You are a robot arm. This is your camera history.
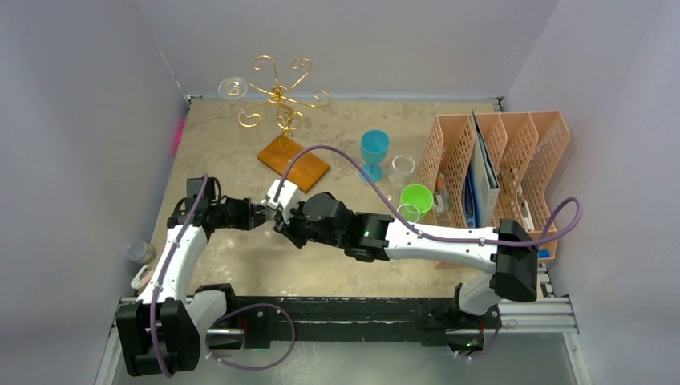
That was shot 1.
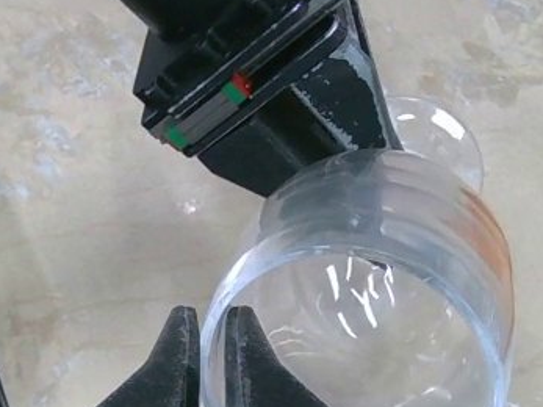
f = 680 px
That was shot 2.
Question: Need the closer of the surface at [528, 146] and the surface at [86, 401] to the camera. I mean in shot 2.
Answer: The surface at [86, 401]

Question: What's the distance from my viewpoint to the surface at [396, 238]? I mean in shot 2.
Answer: 14.7 centimetres

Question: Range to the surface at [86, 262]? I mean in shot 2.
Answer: 37.0 centimetres

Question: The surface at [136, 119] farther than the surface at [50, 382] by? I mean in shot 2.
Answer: 5.6 centimetres

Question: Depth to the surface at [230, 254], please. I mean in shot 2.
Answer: 37.5 centimetres

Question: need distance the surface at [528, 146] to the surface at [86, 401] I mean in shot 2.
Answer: 28.5 centimetres

